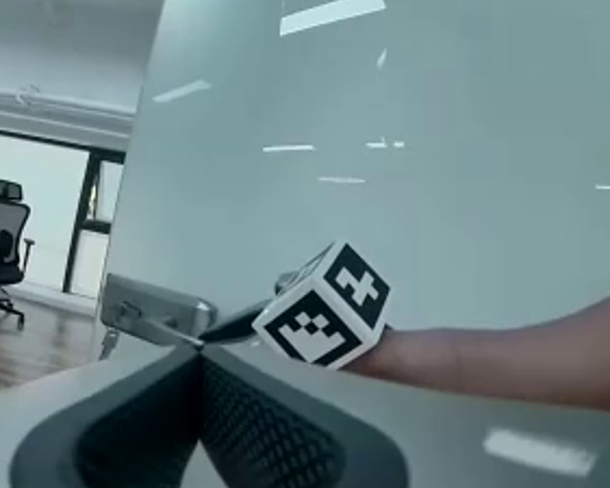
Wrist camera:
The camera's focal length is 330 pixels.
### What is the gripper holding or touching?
The tips of its fingers appear to be at or near a metal handle-like fitting, but it's not clear whether they are gripping it.

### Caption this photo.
A wrist-camera view of dark gripper fingers near a glossy pale panel, with an arm and a black-and-white marker cube beside it.

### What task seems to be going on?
Possibly handling a door or its metal fitting

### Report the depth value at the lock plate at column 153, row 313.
That's 375 millimeters.

